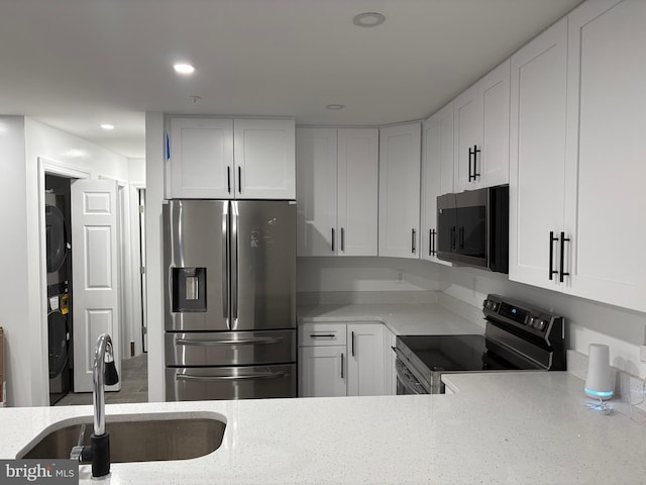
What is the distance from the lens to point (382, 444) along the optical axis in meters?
1.43

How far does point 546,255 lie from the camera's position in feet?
6.21

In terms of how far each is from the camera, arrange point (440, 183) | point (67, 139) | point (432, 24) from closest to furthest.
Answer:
point (432, 24)
point (440, 183)
point (67, 139)

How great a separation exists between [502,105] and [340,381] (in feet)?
7.37

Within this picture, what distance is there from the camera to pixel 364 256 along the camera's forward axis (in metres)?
4.05

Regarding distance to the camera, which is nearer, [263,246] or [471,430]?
[471,430]

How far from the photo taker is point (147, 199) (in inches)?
132

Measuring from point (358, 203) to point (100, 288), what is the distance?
2.62m

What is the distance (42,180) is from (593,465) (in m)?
3.91

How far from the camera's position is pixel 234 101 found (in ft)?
9.98

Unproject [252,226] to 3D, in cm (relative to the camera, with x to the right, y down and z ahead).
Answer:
(-49, -11, 329)

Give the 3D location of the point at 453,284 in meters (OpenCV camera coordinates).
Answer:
(1.07, 0.34, 3.89)

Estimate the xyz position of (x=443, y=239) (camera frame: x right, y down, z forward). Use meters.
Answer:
(0.74, -0.02, 2.90)

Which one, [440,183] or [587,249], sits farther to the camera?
[440,183]

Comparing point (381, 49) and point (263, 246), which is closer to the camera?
point (381, 49)

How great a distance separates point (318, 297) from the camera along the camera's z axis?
419 cm

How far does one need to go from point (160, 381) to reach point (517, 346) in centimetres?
243

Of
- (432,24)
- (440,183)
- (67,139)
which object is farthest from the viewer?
(67,139)

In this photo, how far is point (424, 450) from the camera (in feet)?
4.54

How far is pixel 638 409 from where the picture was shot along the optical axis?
5.50ft

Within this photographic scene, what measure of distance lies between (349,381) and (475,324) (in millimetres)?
1012

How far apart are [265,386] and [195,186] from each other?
1.50 m

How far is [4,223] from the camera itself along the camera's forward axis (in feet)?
11.5
